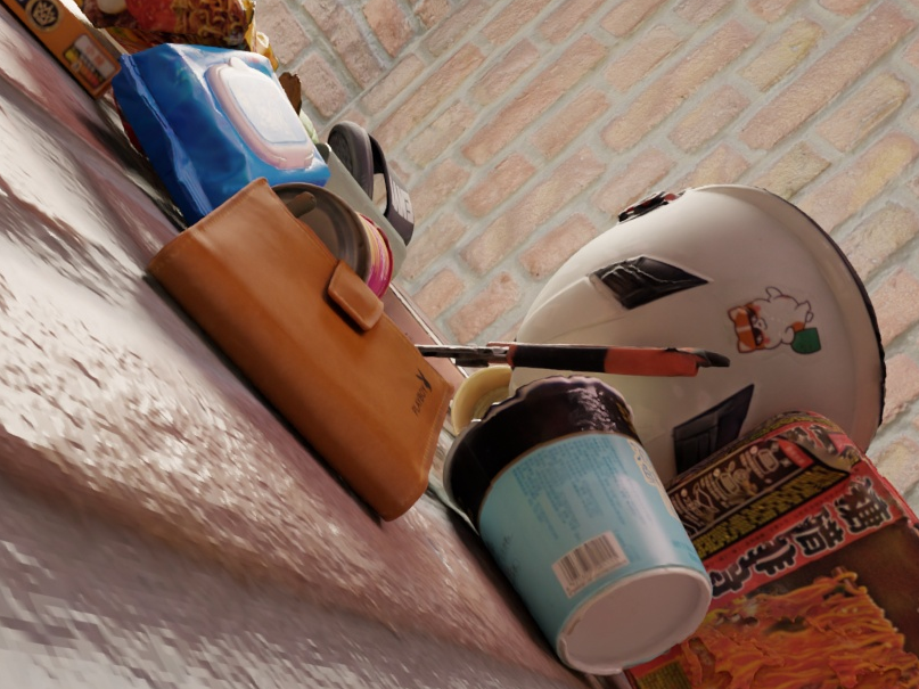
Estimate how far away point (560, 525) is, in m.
0.471
